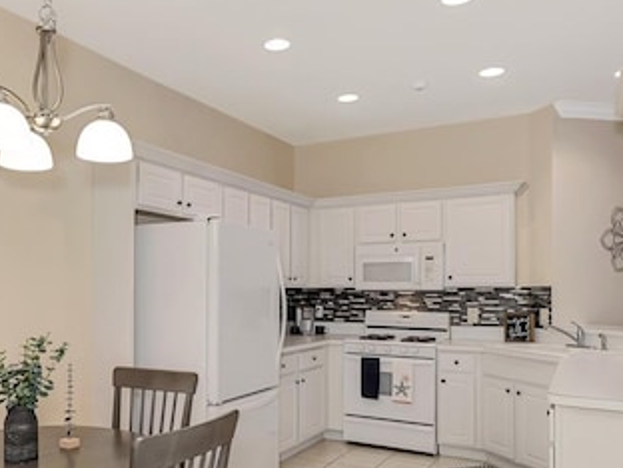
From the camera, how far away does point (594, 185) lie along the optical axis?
206 inches

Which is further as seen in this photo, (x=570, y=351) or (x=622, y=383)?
(x=570, y=351)

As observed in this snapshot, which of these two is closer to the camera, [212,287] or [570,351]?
[212,287]

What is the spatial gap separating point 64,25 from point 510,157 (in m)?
3.67

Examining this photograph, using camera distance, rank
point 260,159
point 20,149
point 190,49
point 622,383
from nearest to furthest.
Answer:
point 20,149
point 622,383
point 190,49
point 260,159

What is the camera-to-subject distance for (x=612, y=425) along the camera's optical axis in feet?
8.55

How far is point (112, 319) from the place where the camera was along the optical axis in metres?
3.41

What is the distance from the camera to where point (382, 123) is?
562 cm

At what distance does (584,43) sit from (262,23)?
1.89 meters

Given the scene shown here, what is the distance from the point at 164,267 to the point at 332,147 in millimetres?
2976

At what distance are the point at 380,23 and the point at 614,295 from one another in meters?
2.99

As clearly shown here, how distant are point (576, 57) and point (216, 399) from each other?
3.02m

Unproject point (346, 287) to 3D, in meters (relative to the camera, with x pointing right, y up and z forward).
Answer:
(0.29, -0.50, 5.83)

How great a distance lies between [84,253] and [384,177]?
3199 mm

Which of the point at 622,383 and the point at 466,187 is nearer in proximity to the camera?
the point at 622,383

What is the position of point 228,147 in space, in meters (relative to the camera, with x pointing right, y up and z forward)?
(-0.70, 0.70, 5.14)

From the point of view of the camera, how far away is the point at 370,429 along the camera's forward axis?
516 centimetres

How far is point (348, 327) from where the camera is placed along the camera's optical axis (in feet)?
19.5

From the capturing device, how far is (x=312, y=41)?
376 centimetres

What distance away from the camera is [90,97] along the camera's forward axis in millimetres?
3587

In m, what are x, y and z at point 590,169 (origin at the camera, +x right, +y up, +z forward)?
(2.07, 0.47, 5.23)

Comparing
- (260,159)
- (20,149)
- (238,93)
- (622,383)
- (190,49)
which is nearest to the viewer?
(20,149)

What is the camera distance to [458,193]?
541 cm
